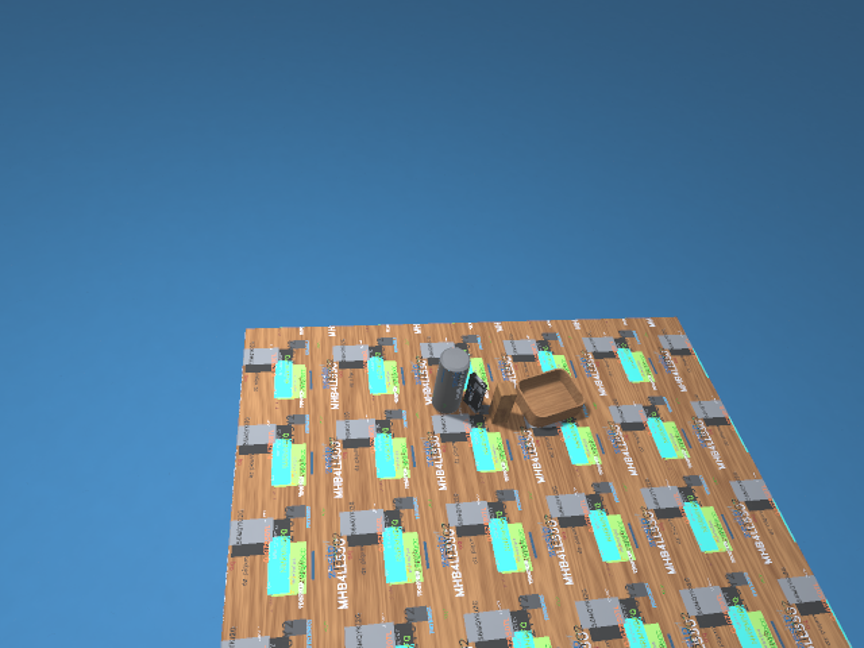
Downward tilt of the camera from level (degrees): 48°
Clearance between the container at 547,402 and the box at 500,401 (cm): 3.1 centimeters
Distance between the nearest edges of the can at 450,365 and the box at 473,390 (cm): 0.7 centimeters
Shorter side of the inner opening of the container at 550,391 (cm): 8.4 centimeters
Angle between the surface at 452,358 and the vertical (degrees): 89°
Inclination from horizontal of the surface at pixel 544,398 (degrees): 0°
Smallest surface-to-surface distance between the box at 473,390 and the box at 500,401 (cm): 1.6 centimeters
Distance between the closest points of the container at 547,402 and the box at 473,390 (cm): 7.5 centimeters
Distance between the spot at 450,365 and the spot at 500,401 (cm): 11.7 centimeters
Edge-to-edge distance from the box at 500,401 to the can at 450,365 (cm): 5.4 centimeters
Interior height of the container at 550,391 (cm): 3.1 centimeters
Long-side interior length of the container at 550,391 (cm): 10.6 centimeters
